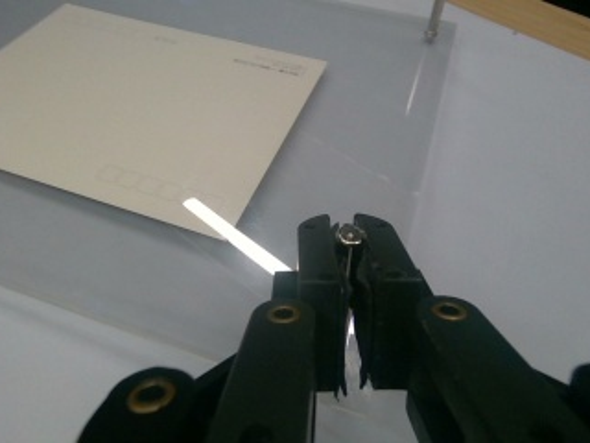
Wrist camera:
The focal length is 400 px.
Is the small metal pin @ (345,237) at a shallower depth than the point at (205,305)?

Yes

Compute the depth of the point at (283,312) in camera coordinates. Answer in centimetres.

~7.2 cm

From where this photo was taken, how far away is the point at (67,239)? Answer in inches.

~6.9 in

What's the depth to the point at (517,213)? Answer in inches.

~7.4 in

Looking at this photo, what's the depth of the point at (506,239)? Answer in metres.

~0.181 m

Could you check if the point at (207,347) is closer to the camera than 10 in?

Yes

